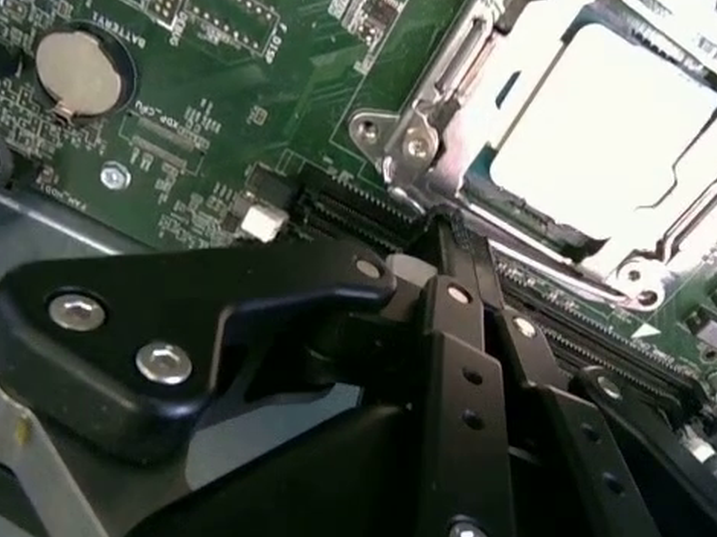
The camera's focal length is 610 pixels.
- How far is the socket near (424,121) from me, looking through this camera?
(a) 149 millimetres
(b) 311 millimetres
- (a)
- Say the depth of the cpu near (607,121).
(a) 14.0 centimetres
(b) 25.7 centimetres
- (a)
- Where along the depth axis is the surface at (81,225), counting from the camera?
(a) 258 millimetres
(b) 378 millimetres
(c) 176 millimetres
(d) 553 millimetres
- (c)
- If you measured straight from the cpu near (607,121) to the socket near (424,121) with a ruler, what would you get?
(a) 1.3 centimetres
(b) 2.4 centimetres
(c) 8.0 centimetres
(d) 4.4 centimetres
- (d)
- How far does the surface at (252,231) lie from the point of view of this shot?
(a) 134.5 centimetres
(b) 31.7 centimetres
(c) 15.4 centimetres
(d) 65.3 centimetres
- (c)
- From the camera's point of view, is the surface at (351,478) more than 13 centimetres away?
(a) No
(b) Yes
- (a)
